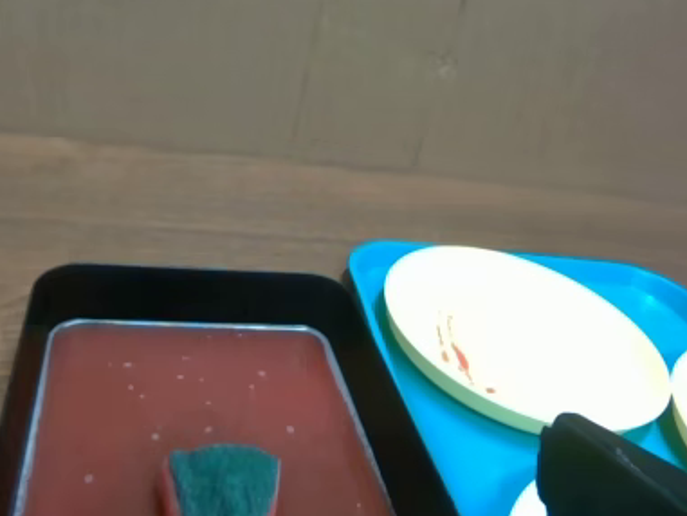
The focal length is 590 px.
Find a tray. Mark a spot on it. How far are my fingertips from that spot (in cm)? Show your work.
Where the fingertips would meet: at (251, 440), depth ≈ 9.5 cm
Tray: at (134, 304), depth ≈ 35.1 cm
Ahead = object depth - fingertip depth = 35.1 - 9.5 = 25.6 cm
Right of the fingertips ≈ -7.3 cm
Down from the fingertips ≈ 0.9 cm
Total distance = sqrt(ahead^2 + right^2 + down^2) = sqrt(25.6^2 + (-7.3)^2 + 0.9^2) = 26.6 cm
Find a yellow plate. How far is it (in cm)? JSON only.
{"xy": [531, 349], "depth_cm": 40.8}
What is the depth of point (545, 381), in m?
0.379
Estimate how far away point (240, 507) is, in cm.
23.6
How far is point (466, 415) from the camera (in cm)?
34.5
